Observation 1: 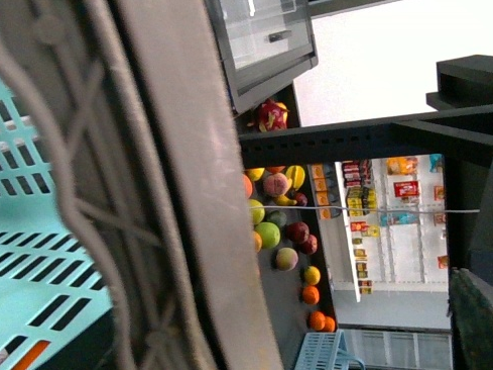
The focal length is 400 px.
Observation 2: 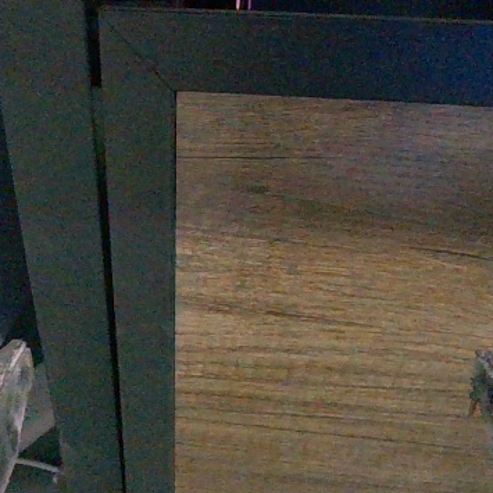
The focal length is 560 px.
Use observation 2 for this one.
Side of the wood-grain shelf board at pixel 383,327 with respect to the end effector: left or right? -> Right.
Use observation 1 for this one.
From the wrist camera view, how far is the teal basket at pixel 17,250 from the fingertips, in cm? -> ~25.6 centimeters.
